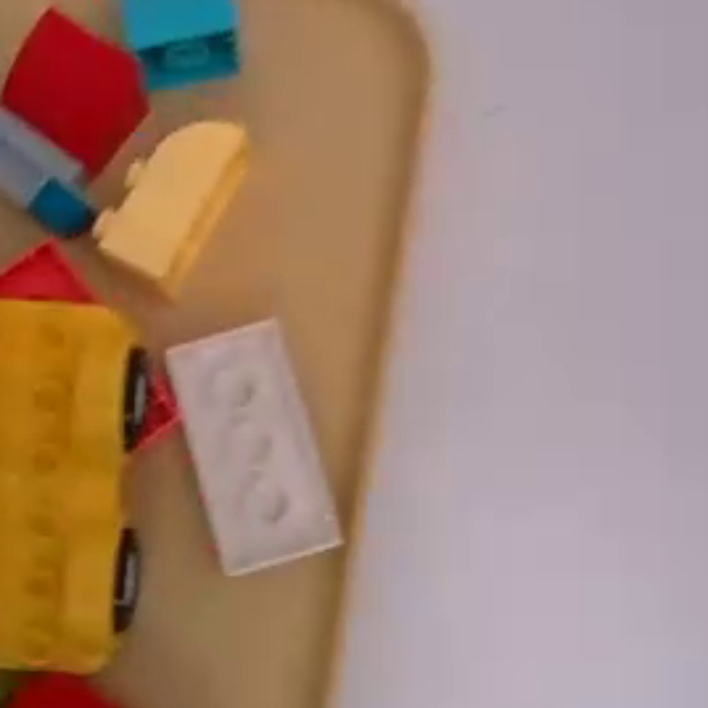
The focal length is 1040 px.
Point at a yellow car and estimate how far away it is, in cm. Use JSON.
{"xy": [14, 571], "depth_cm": 26.4}
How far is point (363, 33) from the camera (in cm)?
32.5
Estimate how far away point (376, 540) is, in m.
0.293
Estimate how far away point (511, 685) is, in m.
0.283
